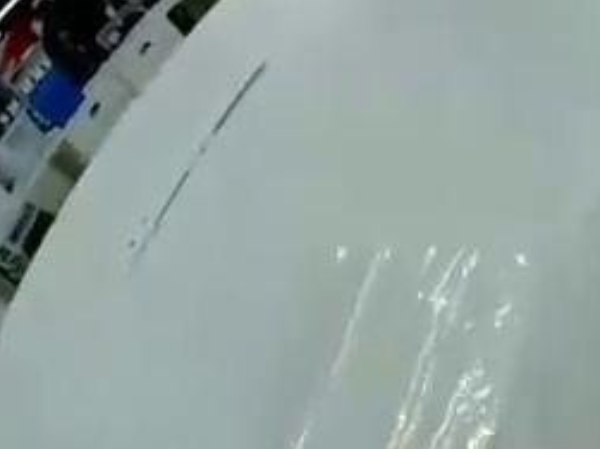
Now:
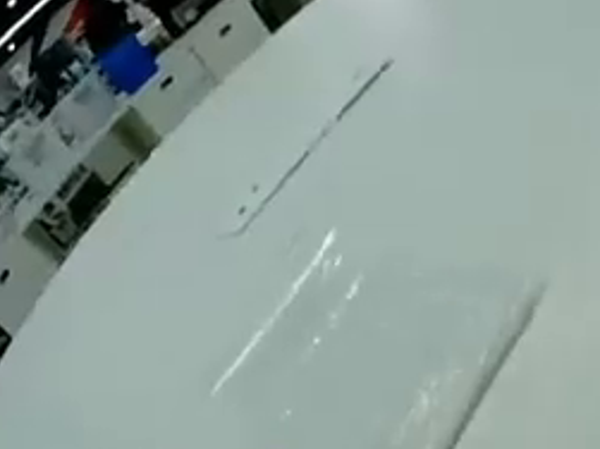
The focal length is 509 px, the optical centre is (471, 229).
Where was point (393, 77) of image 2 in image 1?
[268, 77]
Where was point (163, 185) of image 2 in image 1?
[81, 221]
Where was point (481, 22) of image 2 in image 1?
[352, 4]
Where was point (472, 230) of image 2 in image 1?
[320, 236]
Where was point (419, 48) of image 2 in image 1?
[294, 42]
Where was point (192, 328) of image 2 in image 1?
[101, 369]
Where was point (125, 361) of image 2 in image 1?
[55, 409]
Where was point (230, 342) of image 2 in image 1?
[128, 380]
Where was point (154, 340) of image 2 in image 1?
[74, 384]
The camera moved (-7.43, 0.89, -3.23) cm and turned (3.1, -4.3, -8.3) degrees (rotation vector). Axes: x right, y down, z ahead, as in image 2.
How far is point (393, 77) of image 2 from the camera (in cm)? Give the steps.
Same point in image 1: (268, 77)
Lens distortion: too large to triangulate
Depth ≈ 60.0 cm
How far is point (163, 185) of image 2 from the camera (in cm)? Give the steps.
Same point in image 1: (81, 221)
Lens distortion: too large to triangulate
Depth ≈ 75.4 cm
